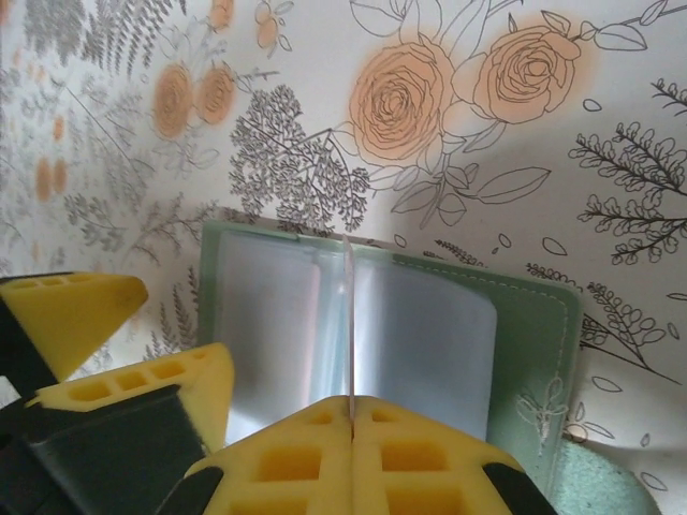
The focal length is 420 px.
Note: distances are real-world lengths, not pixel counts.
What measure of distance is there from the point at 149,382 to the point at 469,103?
13.1cm

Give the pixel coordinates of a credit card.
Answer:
(350,322)

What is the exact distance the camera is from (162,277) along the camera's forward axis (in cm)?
23.9

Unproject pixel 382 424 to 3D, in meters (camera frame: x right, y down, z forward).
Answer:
(0.007, 0.031, 0.077)

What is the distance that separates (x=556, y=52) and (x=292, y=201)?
105 mm

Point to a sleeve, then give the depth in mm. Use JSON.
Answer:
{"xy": [424, 333], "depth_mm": 132}

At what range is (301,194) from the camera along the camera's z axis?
169 mm

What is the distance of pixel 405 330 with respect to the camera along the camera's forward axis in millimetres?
136

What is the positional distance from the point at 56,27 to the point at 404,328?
15.07 inches

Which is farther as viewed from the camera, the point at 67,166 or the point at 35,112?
the point at 35,112

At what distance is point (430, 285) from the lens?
13.1 cm

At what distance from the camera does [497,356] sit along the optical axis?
0.120m

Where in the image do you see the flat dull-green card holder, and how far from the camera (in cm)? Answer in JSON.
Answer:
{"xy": [532, 322], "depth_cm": 11.4}

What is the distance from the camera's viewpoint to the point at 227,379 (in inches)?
6.10

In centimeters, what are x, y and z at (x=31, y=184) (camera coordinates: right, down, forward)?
(-29.1, -6.8, 38.3)

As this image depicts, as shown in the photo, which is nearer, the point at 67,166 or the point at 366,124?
the point at 366,124

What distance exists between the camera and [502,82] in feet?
0.390

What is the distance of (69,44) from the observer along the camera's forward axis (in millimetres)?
319

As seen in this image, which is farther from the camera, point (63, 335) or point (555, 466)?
point (63, 335)

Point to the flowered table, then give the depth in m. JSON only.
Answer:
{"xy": [516, 129], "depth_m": 0.117}
